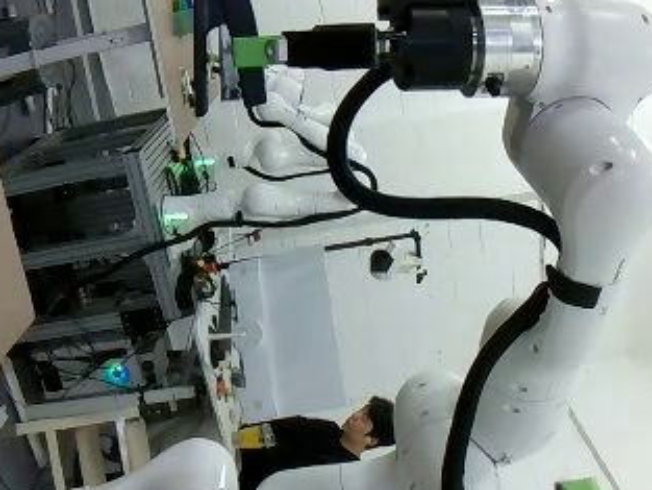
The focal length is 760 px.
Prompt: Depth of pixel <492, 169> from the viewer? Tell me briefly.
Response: Measured from the camera, pixel <492, 169> is 13.6 feet away.

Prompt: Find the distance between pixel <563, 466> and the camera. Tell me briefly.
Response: The camera sees pixel <563, 466> at a depth of 13.0 feet.

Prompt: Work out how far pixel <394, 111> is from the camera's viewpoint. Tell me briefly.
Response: In camera coordinates, pixel <394, 111> has a depth of 13.2 feet.

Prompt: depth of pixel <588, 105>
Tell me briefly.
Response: The camera depth at pixel <588, 105> is 1.9 feet.

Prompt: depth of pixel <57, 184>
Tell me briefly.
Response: The photo places pixel <57, 184> at a depth of 7.9 feet.

